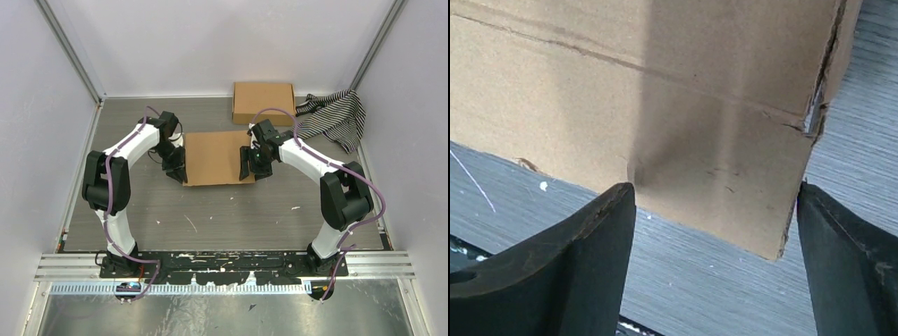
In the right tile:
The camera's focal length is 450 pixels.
whats the distance gripper tips -> the box located at x=646, y=28
No need to be exact. Tell me briefly.

About 57 millimetres.

